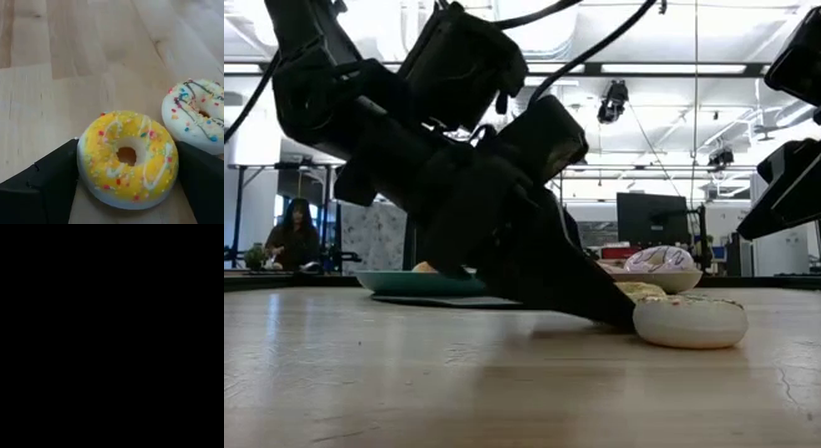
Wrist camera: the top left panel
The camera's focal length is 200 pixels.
sideways alignment to the white donut at x=206, y=115 (m):
0.043 to the right
lateral gap from the fingertips to the yellow donut at x=127, y=157 (m):
0.002 to the left
the white donut at x=206, y=115 forward offset from the fingertips along the approach axis (m):
0.009
